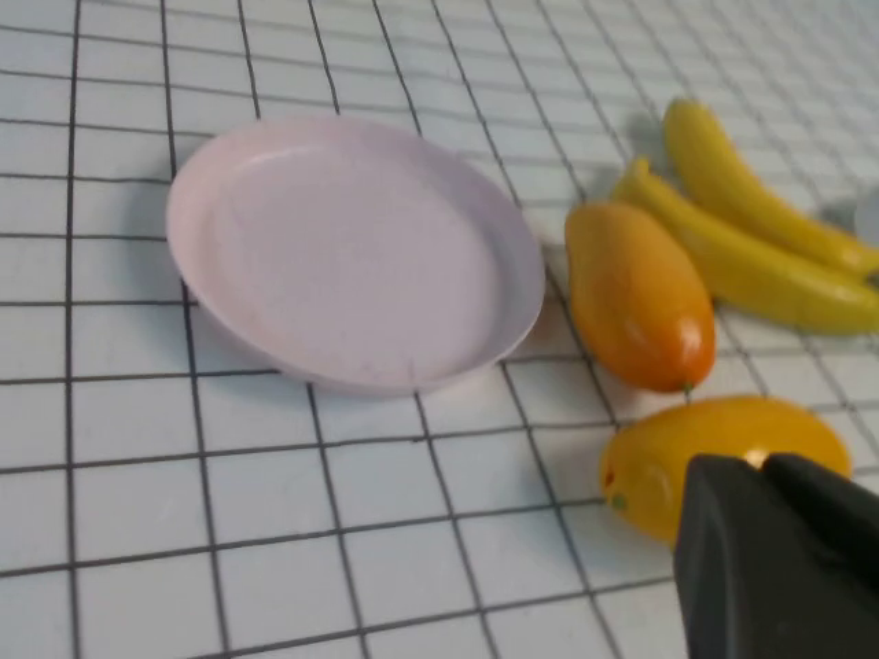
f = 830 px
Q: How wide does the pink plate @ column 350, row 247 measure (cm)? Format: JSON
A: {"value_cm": 17.6}
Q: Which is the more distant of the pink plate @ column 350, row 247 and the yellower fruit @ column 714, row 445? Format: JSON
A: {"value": "pink plate"}
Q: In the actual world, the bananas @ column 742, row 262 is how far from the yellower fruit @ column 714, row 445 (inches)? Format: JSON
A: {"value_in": 5.9}
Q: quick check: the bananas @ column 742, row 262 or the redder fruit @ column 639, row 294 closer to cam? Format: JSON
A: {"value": "redder fruit"}
